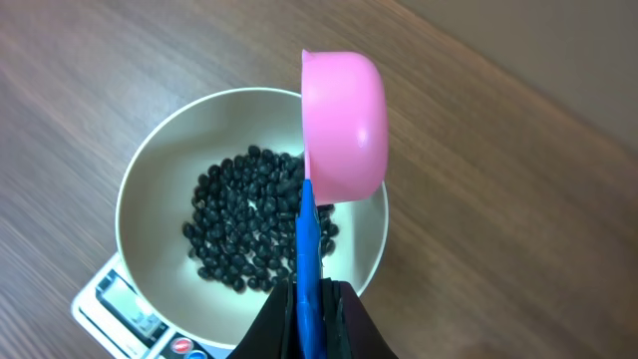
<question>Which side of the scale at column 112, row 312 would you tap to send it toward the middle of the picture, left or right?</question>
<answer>Left.</answer>
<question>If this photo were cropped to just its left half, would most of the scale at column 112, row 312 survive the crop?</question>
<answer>Yes.</answer>
